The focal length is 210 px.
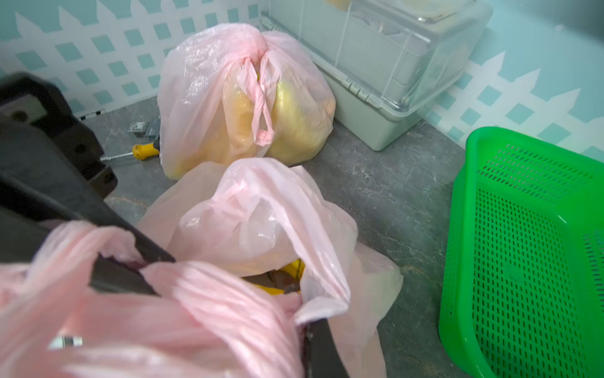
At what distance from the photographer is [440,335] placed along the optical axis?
0.276m

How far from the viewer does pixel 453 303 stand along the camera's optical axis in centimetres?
25.7

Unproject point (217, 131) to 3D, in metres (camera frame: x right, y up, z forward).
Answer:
(-0.117, 0.071, 0.311)

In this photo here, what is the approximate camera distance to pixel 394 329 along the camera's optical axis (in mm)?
286

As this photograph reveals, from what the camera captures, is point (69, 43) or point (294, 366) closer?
point (294, 366)

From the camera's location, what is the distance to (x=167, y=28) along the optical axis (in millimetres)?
494

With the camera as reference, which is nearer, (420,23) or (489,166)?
(420,23)

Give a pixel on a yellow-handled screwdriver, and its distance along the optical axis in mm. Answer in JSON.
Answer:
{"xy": [144, 151], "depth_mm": 399}

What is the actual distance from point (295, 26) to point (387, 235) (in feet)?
1.405

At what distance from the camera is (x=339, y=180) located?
408 mm

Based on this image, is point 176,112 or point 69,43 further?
point 69,43

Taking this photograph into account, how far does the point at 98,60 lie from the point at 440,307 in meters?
0.778

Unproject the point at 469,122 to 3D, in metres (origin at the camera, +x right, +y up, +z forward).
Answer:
(0.396, 0.128, 0.483)

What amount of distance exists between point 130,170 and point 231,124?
0.252 metres

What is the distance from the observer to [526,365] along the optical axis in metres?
0.274

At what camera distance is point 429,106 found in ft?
1.565

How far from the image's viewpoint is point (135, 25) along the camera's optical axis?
458mm

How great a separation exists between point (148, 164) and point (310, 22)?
0.403m
